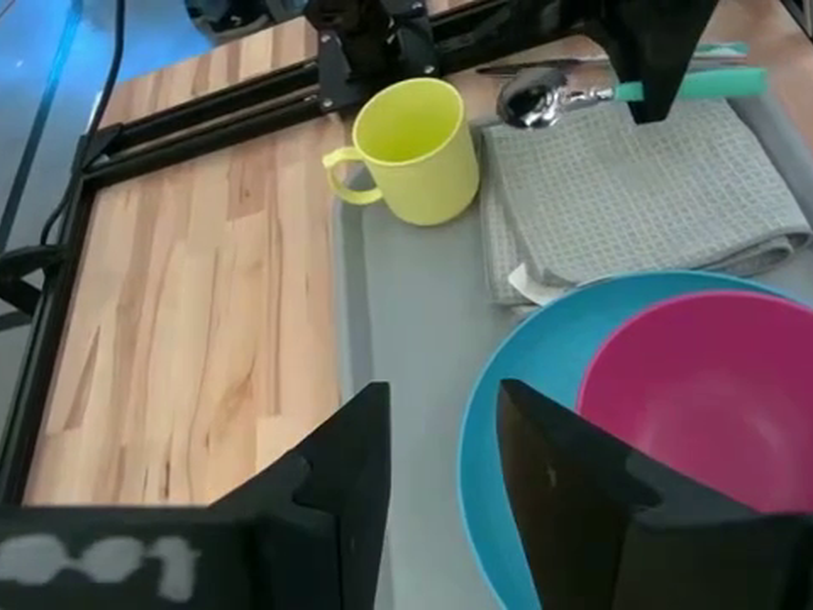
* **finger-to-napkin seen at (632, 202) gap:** 361 mm
